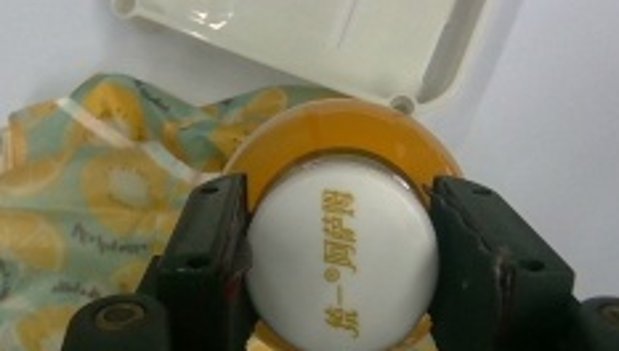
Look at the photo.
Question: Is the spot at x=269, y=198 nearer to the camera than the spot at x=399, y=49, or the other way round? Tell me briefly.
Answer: the spot at x=269, y=198

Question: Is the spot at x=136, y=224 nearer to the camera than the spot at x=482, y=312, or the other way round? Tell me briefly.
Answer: the spot at x=482, y=312

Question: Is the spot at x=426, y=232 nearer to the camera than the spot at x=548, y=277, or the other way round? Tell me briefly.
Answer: the spot at x=548, y=277

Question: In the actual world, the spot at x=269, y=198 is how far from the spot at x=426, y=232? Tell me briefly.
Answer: My estimate is 2.6 centimeters.

